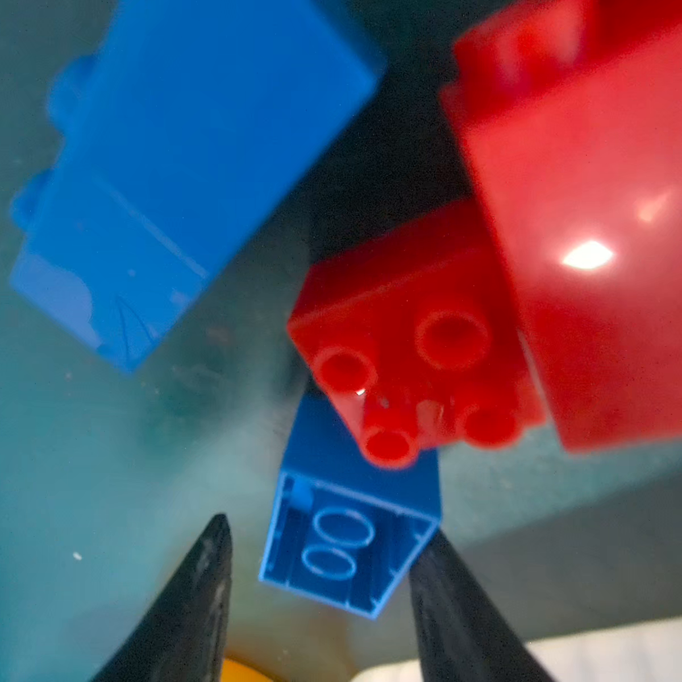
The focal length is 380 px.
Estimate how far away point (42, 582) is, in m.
0.217
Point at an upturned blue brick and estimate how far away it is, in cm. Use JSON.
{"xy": [345, 554], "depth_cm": 8.2}
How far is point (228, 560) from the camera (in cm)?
9.2
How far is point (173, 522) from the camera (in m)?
0.145
